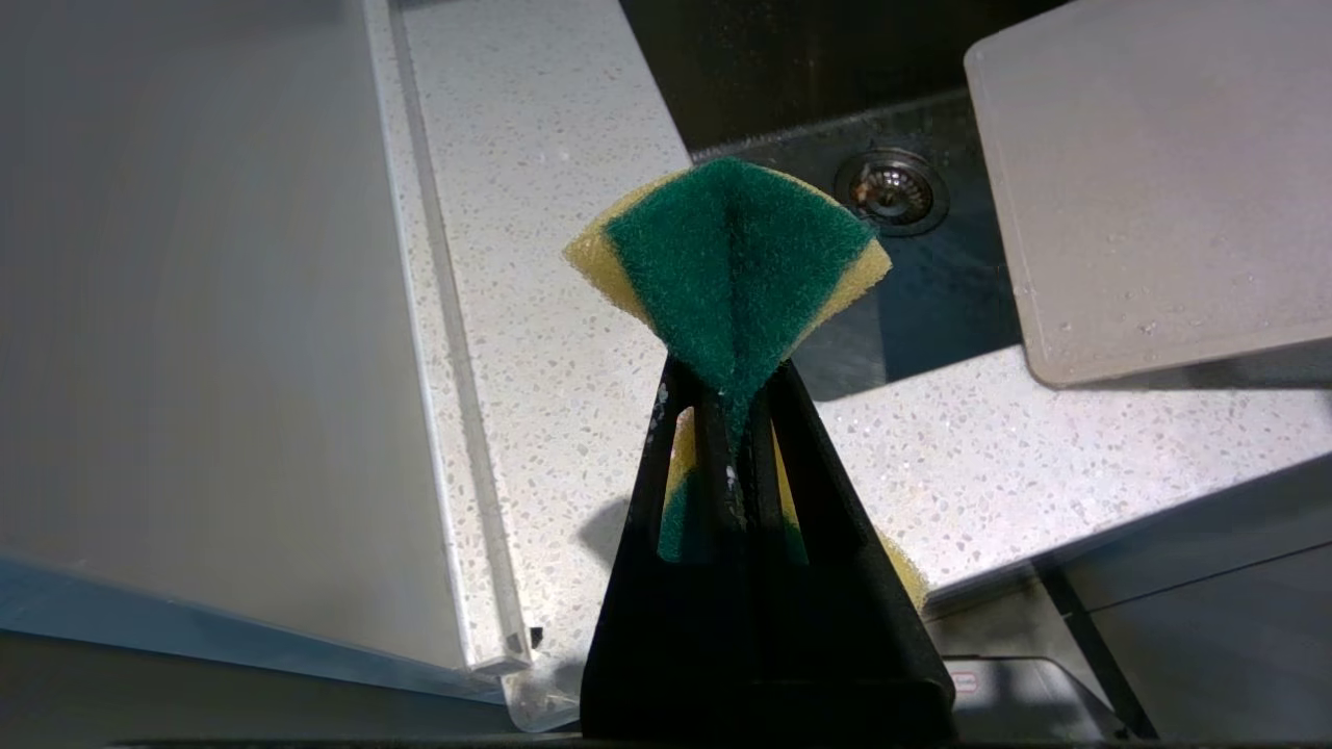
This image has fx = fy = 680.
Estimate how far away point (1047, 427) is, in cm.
32.7
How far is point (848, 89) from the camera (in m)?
0.707
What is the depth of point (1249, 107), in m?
0.331
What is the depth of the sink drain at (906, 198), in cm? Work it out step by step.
True span ≈ 11.5 cm
Edges: (852, 157), (938, 223)
Span in the image = √((938 - 852)² + (223 - 157)²) = 108 px
Depth = focal length × true span / span in the image = 680 × 11.5 / 108 = 72.4 cm
